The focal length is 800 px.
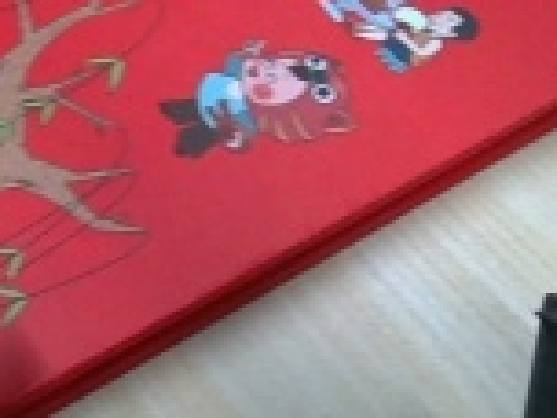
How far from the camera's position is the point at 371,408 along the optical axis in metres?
0.115

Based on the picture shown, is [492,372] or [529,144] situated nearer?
[492,372]

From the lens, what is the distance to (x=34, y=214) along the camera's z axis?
11.3 centimetres

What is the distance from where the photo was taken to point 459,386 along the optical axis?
4.66 inches

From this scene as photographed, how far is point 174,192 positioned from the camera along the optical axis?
11.8cm

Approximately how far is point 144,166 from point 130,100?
0.013m

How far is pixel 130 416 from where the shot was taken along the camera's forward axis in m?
0.110

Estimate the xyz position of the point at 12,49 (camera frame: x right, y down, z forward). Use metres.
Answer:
(-0.043, -0.026, 0.128)

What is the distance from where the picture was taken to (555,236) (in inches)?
5.27

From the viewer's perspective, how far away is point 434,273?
12.8cm

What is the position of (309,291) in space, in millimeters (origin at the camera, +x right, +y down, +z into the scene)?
(4, 13, 124)

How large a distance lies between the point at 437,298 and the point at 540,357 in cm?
3.6

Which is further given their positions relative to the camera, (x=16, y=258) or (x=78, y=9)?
(x=78, y=9)

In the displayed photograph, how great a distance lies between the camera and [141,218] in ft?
0.378

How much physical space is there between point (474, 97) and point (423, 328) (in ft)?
0.126

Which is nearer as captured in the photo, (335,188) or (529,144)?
(335,188)

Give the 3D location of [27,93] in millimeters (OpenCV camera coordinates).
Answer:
(-40, -18, 124)

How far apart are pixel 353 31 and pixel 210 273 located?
5.1 cm

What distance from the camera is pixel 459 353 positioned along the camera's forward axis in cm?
12.1

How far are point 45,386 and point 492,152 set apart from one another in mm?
79
